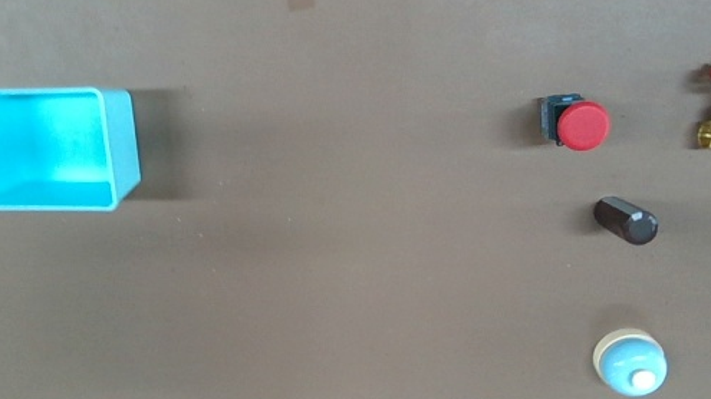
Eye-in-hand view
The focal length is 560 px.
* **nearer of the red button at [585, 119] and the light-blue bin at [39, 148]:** The red button
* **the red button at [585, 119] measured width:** 4 cm
